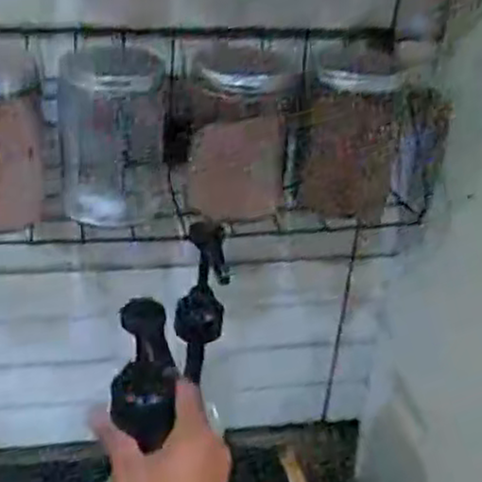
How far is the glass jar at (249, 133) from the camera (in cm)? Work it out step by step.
Endpoints: (250, 45), (225, 222)
Physical size ≈ 16.4 cm
Apparent size = √((250 − 225)² + (222 − 45)²) = 179 px
Focal length ≈ 740 px
Depth = focal length × physical size ÷ apparent size = 740 × 16.4 ÷ 179 = 67.8 cm
